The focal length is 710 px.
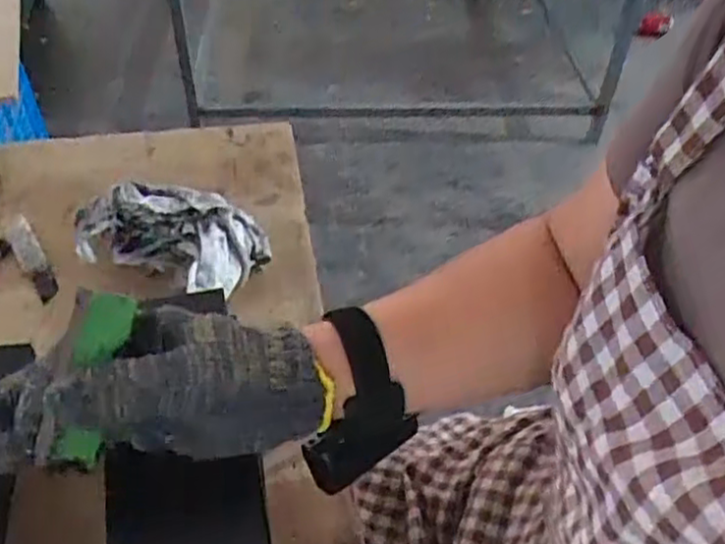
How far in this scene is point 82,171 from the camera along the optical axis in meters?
0.710

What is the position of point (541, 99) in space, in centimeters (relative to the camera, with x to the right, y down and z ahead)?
(48.1, -46.2, 191.3)

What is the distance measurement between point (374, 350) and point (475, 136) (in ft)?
4.737

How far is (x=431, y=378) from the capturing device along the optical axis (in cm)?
40.7

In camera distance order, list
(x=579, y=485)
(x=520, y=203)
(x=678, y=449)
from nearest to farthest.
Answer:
(x=678, y=449) → (x=579, y=485) → (x=520, y=203)

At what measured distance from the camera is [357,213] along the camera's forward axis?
1.609m

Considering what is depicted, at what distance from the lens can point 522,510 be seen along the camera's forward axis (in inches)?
18.03

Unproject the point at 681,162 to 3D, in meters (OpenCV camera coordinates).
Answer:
(0.123, -0.042, 0.275)

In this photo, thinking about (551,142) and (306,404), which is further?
(551,142)

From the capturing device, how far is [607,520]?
270 millimetres

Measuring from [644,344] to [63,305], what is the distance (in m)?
0.476

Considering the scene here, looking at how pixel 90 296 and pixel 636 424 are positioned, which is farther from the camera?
pixel 90 296

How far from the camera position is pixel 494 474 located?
490 mm

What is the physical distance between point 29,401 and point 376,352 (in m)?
0.178

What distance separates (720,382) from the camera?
236 millimetres

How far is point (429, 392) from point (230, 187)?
39.7 cm

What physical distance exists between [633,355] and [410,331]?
6.37 inches

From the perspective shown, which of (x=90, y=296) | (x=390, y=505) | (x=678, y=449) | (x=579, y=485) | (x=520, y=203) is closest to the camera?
(x=678, y=449)

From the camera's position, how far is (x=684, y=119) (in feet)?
0.908

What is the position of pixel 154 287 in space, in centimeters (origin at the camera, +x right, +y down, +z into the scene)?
(-17.5, 1.3, 60.0)

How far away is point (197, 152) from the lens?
694mm

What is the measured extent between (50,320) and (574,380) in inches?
17.38

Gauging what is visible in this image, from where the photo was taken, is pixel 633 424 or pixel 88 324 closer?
pixel 633 424
